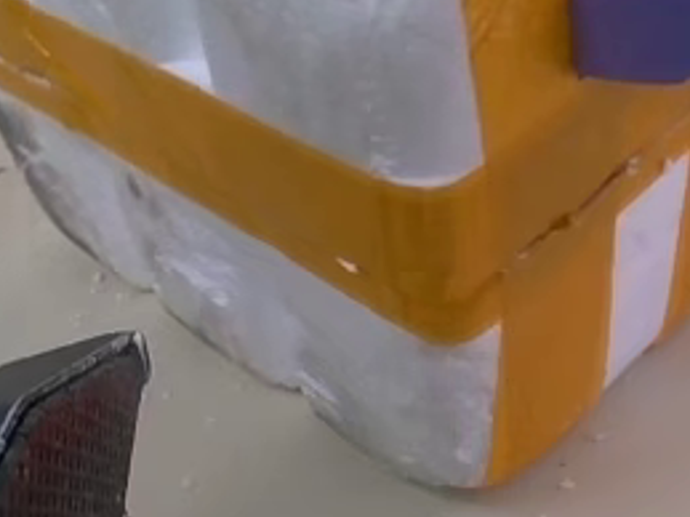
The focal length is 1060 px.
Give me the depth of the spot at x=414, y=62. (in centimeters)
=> Somewhere near 19.3 cm.
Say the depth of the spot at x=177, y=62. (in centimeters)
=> 25.5 cm from the camera.
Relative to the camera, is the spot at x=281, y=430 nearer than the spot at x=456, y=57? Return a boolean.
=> False
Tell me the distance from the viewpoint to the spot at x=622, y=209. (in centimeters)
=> About 26.9 cm.
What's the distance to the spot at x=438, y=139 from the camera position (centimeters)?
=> 20.5 cm, roughly.
